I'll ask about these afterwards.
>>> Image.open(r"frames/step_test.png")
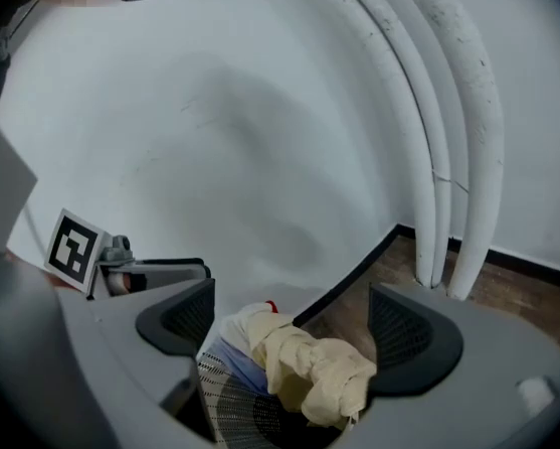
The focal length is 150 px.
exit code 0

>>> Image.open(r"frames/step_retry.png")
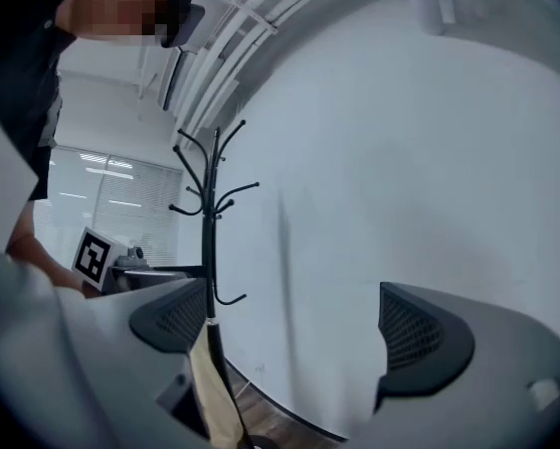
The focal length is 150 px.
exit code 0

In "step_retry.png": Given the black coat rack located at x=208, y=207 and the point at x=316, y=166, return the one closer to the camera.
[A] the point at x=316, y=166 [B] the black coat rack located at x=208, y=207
B
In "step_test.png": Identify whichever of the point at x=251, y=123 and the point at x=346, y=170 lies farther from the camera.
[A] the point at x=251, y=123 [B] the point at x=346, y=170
B
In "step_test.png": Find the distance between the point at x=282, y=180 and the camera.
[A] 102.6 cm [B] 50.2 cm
B
